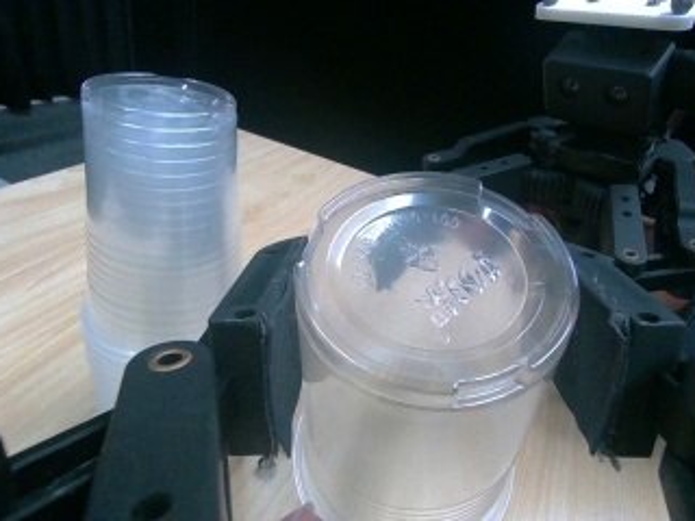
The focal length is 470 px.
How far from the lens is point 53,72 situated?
7.040ft

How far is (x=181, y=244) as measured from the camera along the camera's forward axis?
6.96 inches

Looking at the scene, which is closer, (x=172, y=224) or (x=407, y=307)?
(x=407, y=307)

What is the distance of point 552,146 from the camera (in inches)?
7.50

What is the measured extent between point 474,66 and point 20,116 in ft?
6.412

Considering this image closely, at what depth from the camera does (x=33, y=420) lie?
0.260 metres

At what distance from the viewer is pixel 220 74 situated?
1290mm

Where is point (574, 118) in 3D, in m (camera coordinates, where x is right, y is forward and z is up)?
(0.093, 0.187, 0.058)

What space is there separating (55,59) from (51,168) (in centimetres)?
74.8

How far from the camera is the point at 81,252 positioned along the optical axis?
388mm

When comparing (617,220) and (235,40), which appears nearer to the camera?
(617,220)

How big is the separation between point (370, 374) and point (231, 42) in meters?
1.317

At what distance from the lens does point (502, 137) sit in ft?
0.683

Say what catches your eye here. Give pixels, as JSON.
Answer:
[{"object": "single clear cup", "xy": [431, 359]}]

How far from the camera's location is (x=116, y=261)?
0.579 ft

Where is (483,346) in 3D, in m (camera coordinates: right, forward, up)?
(0.022, 0.076, -0.014)

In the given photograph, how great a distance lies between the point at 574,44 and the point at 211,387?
7.09 inches

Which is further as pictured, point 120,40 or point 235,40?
point 120,40
